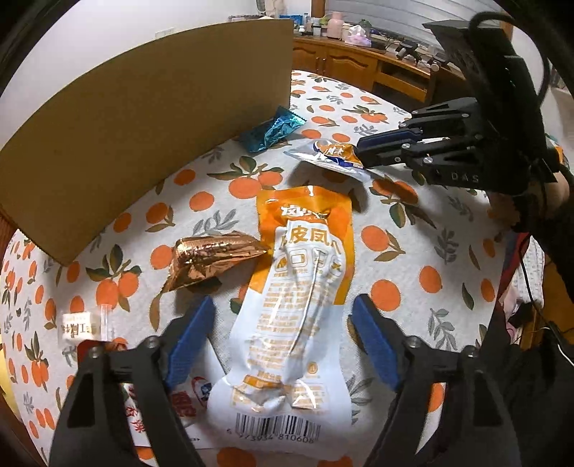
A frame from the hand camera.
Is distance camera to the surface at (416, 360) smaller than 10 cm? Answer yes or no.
Yes.
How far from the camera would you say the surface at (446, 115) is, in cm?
12.8 cm.
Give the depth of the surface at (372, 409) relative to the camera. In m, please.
0.087 m.
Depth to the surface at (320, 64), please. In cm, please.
111.6 cm.
